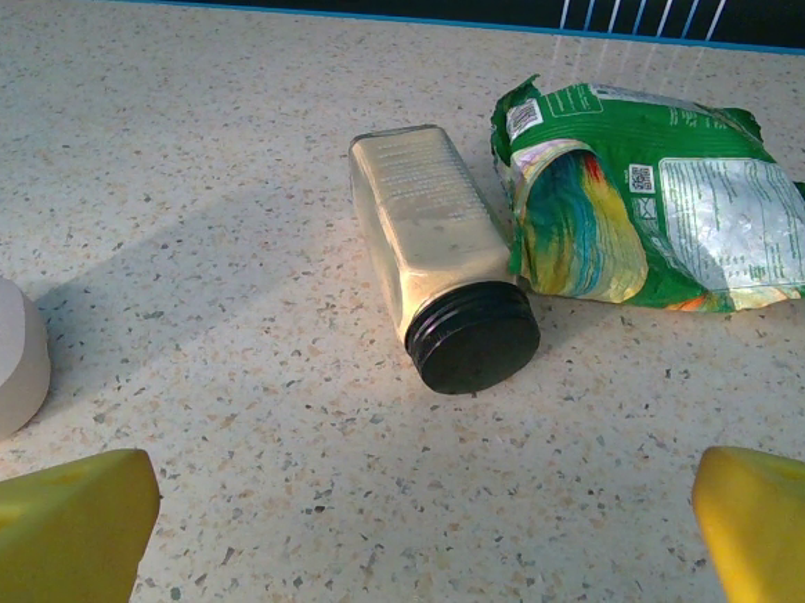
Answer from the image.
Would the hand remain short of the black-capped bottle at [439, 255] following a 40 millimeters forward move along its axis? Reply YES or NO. YES
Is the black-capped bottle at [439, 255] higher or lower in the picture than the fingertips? Higher.
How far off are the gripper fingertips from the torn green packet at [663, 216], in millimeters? Approximately 172 millimeters.
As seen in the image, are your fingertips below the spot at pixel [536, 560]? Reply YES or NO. NO.
